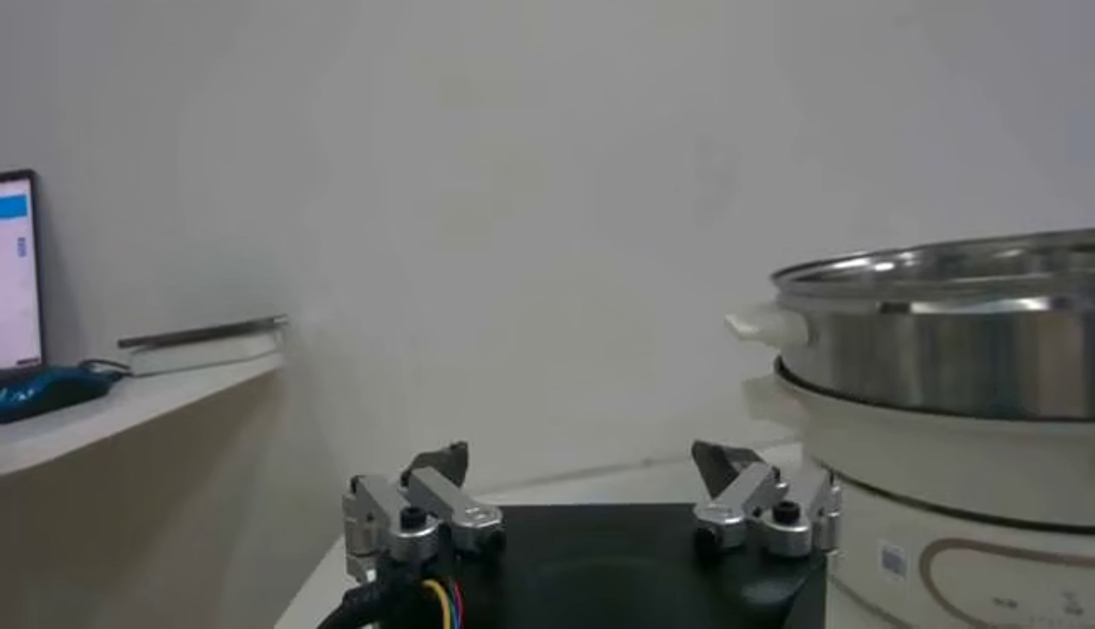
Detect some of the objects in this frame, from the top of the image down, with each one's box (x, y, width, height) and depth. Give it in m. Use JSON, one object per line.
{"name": "laptop", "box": [0, 169, 44, 214], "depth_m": 0.606}
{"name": "stainless steel steamer pot", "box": [727, 229, 368, 193], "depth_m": 0.276}
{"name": "white electric cooker", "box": [727, 231, 368, 398], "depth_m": 0.294}
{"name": "book", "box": [128, 330, 153, 46], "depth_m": 0.584}
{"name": "blue computer mouse", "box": [0, 367, 120, 57], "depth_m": 0.428}

